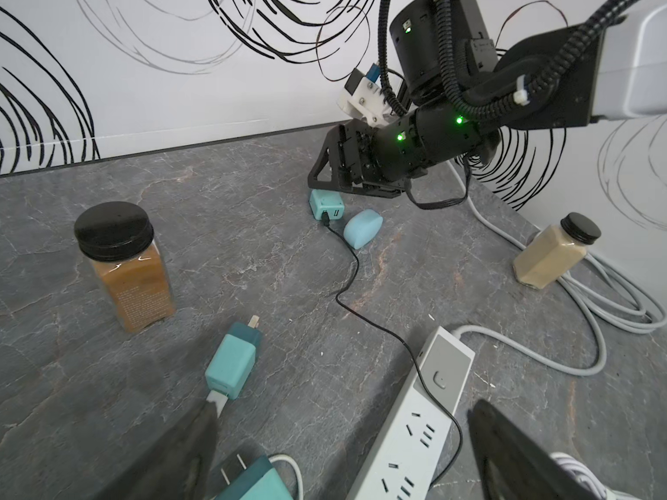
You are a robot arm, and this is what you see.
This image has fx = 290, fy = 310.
Query: In the camera image, if the gripper moves a little to the right, is it moving toward or away from the white power strip?
(A) toward
(B) away from
Result: A
Query: Turn this photo upside down. Is the gripper then to the right or left of the black lid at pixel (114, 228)?
(A) left
(B) right
Result: A
Query: If a pointer moved straight across the picture from right to left, would it pass the black lid before the white power strip?
(A) yes
(B) no
Result: B
